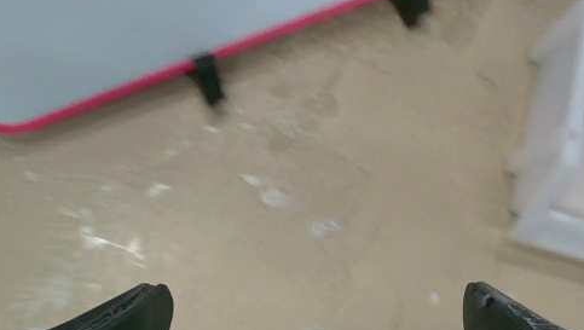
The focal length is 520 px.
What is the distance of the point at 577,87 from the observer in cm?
29.2

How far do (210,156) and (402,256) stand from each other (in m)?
0.141

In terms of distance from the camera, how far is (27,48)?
29.9cm

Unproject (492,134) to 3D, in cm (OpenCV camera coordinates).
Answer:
(14.4, -2.2, 36.3)

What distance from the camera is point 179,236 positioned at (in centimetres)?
32.9

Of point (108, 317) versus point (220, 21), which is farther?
point (220, 21)

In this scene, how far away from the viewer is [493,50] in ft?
1.245

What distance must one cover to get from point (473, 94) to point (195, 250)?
22.2 cm

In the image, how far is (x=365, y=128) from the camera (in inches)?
14.01

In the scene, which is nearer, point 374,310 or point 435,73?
point 374,310

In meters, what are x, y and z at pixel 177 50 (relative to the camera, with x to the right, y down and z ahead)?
(-0.067, -0.068, 0.323)

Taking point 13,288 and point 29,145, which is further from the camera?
point 29,145

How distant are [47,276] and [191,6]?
180mm

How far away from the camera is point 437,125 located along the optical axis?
1.185 feet

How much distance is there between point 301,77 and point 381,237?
0.121 metres

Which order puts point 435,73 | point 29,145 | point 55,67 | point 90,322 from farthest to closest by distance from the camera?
point 435,73, point 29,145, point 55,67, point 90,322

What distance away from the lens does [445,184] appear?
351mm

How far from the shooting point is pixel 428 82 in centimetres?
36.9

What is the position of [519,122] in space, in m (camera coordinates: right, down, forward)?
(0.166, -0.031, 0.367)

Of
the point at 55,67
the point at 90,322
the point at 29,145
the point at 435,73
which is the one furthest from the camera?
the point at 435,73

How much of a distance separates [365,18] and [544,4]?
0.145 meters

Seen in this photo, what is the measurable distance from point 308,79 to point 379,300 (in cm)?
15.6

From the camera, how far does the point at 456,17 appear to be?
1.257 feet
